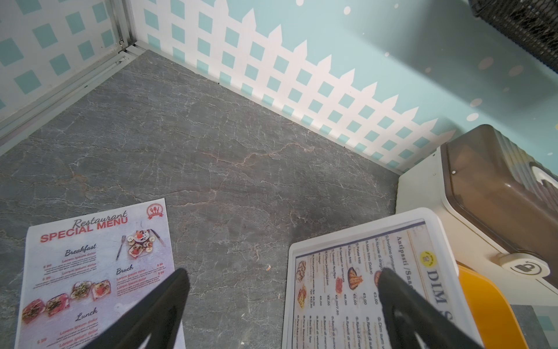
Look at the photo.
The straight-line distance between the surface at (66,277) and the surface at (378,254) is 354 mm.
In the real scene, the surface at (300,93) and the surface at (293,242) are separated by 340 mm, point to point.
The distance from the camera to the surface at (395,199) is 511 mm.
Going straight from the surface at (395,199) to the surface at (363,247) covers 344 mm.
